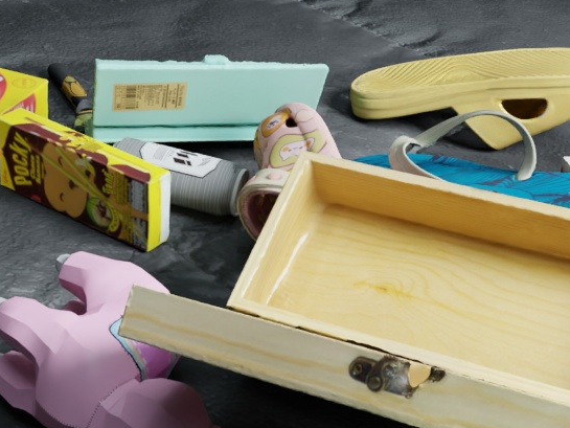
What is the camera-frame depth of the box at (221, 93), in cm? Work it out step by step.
Edges: (92, 99), (320, 97)
Physical span across the view ≈ 18.9 cm
Apparent span = √((320 − 92)² + (99 − 97)²) = 228 px
Focal length ≈ 960 px
Depth = focal length × physical span / apparent span = 960 × 18.9 / 228 = 79.6 cm
